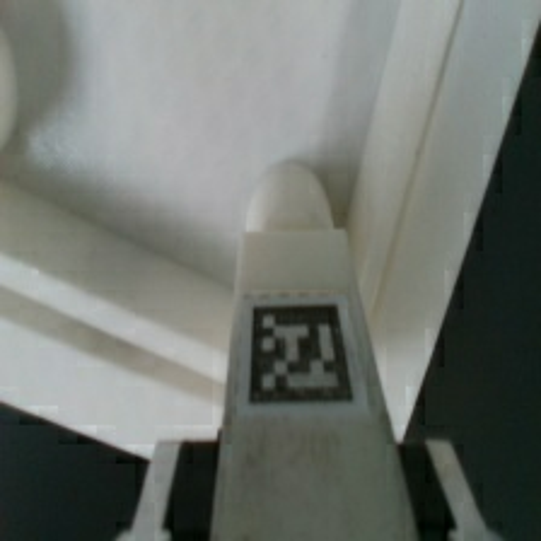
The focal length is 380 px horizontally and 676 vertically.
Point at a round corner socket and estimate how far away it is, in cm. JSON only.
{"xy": [288, 196], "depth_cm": 12.3}
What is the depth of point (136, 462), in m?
0.174
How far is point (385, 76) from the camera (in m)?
0.126
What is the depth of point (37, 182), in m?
0.135
